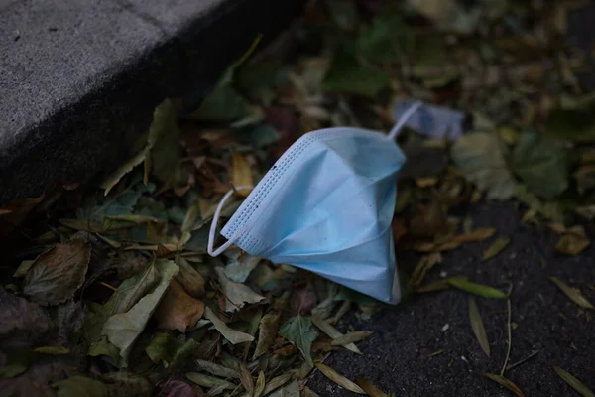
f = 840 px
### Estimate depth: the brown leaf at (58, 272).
Around 58.3 cm

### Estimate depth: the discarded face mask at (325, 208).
Around 61.6 cm

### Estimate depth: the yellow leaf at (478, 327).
Around 63.4 cm

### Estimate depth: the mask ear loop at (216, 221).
Around 61.3 cm

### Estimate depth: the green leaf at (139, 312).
Around 58.1 cm

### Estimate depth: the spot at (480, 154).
Around 74.5 cm

